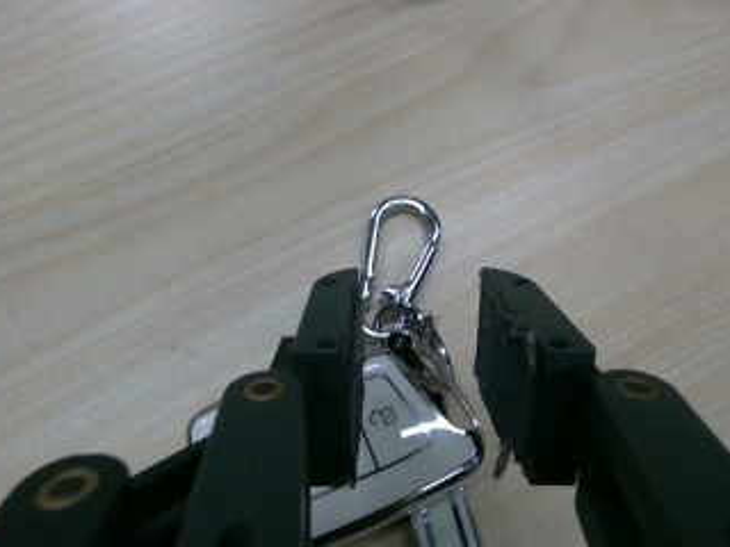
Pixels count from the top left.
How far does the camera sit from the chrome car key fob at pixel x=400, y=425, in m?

About 0.113 m.

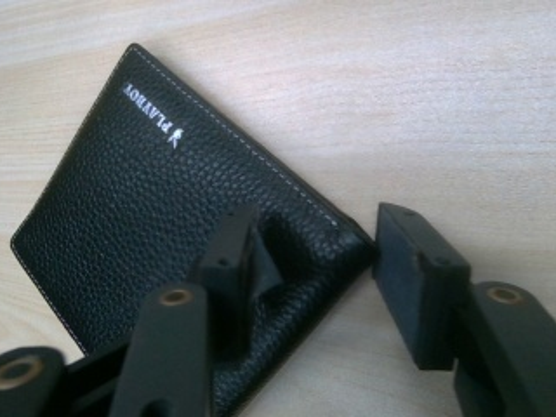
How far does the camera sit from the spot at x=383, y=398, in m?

About 0.114 m.

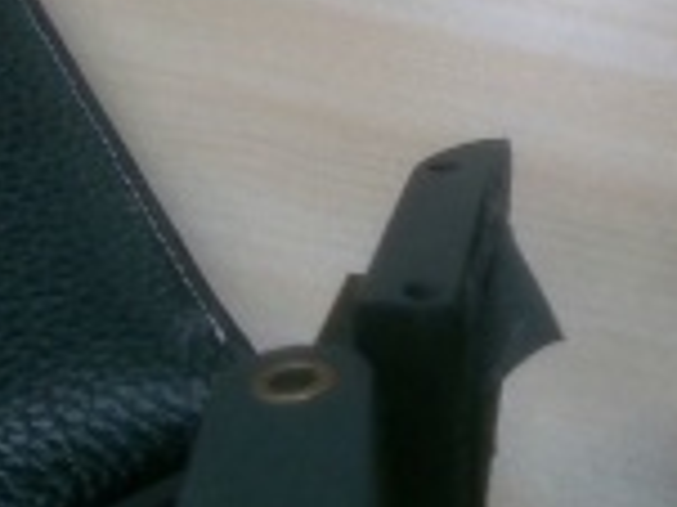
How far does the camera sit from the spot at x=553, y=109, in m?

About 0.152 m.

